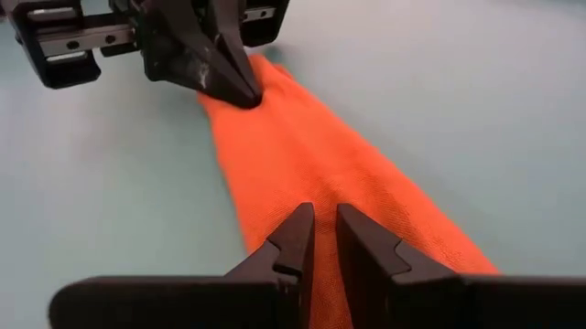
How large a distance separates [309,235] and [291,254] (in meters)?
0.015

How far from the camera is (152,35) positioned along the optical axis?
0.173 m

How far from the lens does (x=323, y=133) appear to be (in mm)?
148

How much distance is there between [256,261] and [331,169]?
7.6 centimetres

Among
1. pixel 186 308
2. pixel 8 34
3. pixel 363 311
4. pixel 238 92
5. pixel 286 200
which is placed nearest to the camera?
pixel 186 308

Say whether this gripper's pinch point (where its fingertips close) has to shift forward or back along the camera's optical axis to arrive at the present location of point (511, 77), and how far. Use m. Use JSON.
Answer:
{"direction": "forward", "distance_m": 0.047}

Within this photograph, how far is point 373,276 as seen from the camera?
0.225 ft

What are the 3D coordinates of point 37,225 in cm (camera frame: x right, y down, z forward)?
(-12.4, 2.9, 14.2)

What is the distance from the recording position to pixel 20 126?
0.186 m

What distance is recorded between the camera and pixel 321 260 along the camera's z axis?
4.28 inches

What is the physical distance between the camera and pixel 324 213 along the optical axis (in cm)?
12.1

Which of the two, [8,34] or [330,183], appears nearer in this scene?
[330,183]

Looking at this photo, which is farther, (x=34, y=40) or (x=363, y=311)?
(x=34, y=40)

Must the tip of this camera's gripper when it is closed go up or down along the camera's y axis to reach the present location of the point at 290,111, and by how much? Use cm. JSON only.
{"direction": "up", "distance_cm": 4.8}

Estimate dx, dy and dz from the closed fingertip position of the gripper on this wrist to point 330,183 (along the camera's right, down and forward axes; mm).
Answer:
(5, -11, 19)

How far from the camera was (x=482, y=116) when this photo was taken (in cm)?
14.4

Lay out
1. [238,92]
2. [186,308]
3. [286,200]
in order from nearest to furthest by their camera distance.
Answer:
[186,308], [286,200], [238,92]

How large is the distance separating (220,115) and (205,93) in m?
0.023

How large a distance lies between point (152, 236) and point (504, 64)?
8.01 inches

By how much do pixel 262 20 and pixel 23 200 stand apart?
17.6cm

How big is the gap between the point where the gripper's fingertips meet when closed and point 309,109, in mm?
71

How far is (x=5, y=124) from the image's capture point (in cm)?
18.7

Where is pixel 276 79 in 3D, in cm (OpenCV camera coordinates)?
(-1.2, -5.2, 18.1)

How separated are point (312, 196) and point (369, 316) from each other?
61 millimetres

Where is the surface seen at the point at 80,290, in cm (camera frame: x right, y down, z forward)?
(-2.5, 1.5, 3.4)

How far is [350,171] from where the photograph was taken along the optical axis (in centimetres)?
13.2
